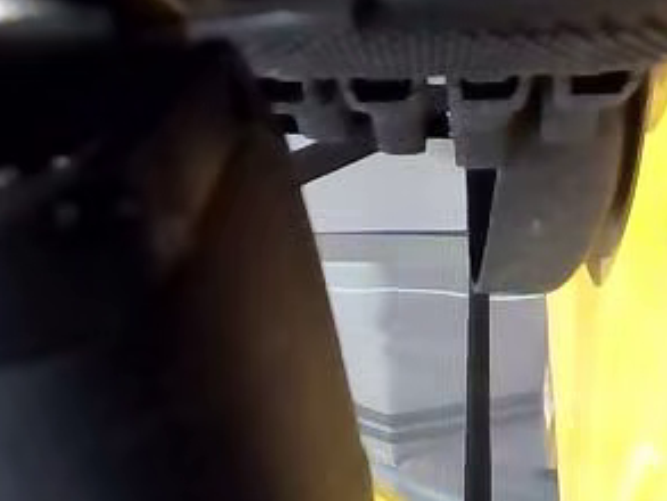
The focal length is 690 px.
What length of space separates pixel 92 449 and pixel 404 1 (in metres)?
0.045

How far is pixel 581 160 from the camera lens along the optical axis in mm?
122

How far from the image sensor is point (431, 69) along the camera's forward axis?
0.235 feet

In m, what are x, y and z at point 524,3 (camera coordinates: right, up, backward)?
(0.017, 0.022, -0.060)

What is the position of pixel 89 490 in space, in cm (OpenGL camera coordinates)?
(-1.8, -1.8, -5.3)

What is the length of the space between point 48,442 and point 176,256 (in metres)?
0.016

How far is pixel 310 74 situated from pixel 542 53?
2.4cm

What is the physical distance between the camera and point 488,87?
9.0cm

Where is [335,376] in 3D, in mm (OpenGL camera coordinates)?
(1, -15, -84)

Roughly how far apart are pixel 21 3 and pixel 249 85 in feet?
0.068

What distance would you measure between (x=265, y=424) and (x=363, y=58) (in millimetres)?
37

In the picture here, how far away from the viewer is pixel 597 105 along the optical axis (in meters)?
0.096

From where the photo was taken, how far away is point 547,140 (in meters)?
0.113

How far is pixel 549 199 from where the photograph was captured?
13.9 centimetres

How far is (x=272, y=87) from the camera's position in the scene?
0.294 feet

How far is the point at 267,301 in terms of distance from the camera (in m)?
0.069

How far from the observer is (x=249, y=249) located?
2.61 inches
